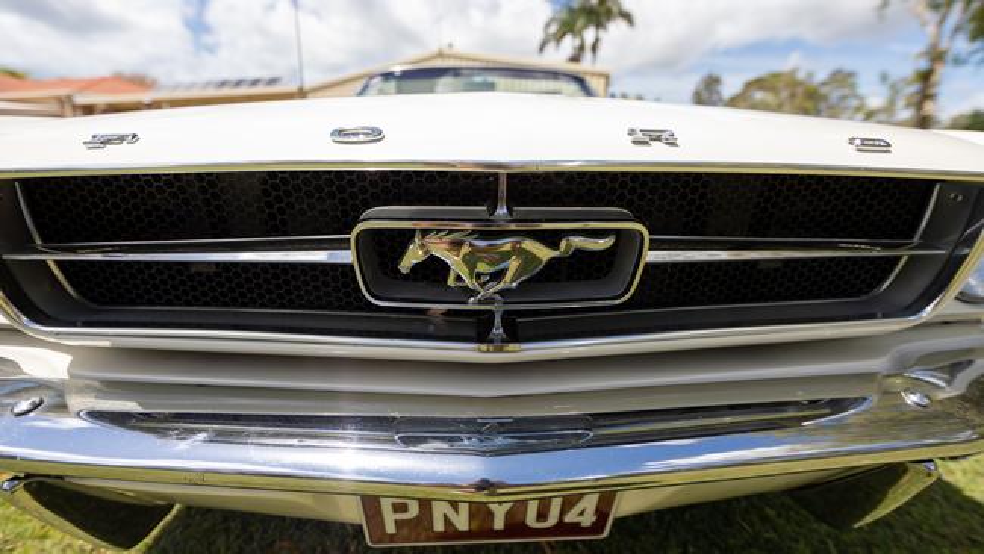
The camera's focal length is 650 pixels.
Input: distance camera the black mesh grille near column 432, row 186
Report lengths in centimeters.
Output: 70 centimeters
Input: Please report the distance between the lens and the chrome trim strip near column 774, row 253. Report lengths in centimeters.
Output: 77 centimeters
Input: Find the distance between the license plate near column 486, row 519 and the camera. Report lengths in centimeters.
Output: 72 centimeters
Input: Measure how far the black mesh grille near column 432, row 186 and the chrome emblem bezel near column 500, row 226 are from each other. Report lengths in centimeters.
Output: 10 centimeters
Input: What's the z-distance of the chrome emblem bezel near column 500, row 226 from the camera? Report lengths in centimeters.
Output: 66 centimeters
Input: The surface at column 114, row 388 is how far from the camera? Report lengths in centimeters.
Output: 73 centimeters
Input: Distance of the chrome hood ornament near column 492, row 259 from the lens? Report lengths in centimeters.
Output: 67 centimeters
